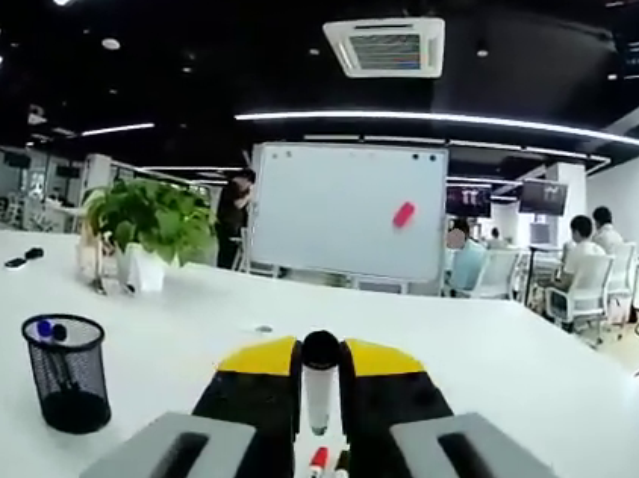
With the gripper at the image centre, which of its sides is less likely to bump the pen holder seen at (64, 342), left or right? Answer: right
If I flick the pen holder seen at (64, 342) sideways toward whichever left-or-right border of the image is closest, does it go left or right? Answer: left
